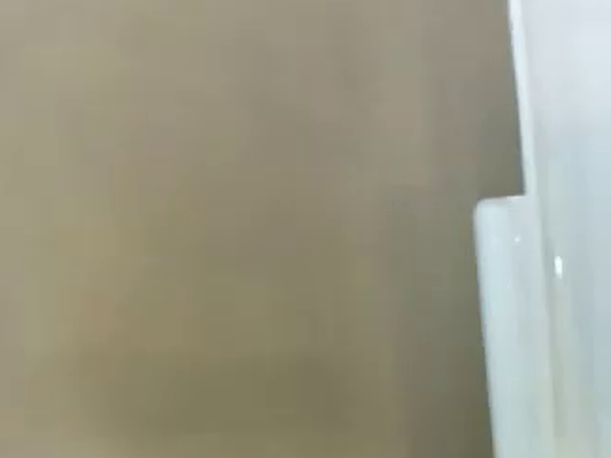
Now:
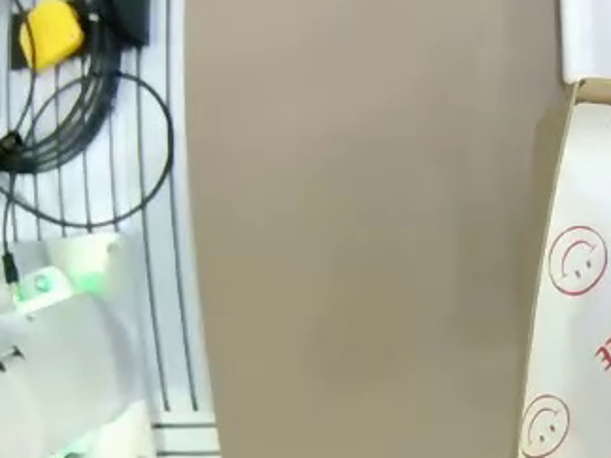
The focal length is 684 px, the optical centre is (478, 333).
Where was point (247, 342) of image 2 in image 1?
[2, 416]
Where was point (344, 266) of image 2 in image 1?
[102, 291]
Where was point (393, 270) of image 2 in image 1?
[175, 294]
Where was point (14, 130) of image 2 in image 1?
out of view
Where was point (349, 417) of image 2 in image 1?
out of view
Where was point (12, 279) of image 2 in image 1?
out of view
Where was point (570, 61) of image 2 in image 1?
out of view
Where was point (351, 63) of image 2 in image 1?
out of view
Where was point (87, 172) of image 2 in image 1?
out of view
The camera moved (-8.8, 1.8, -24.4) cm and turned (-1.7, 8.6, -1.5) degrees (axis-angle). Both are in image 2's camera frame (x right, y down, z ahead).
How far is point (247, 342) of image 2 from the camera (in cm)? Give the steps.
Same point in image 1: (2, 416)
Lens distortion: too large to triangulate
Estimated depth ≈ 46.4 cm
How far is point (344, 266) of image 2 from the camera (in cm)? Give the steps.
Same point in image 1: (102, 291)
Lens distortion: too large to triangulate
Estimated depth ≈ 45.6 cm
